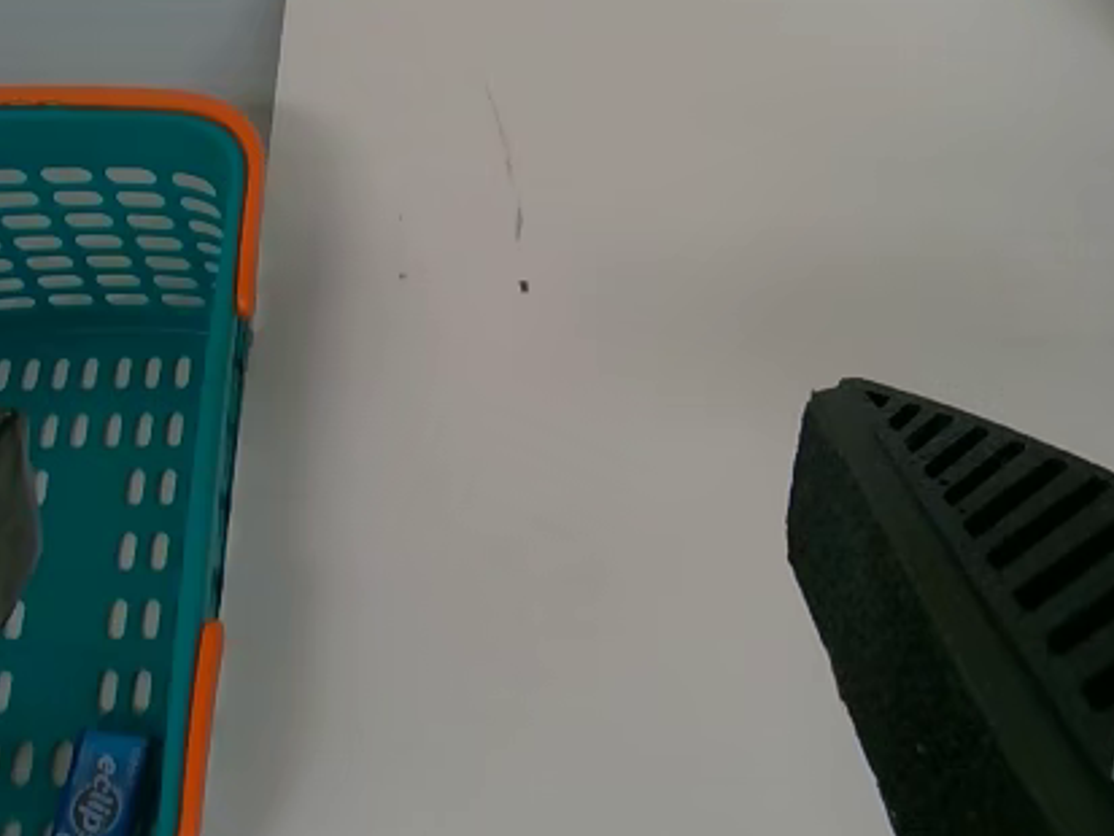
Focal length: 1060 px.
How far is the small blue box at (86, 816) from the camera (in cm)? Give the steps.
Physical span ≈ 3.7 cm
Endpoints: (60, 809), (131, 828)
Span in pixels = √((131 − 60)² + (828 − 809)²) = 73 px
Distance from the camera = focal length × physical span ÷ span in pixels = 1060 × 3.7 ÷ 73 = 53.7 cm
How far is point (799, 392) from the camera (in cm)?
47.7
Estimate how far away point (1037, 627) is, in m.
0.078
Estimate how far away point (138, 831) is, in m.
0.504
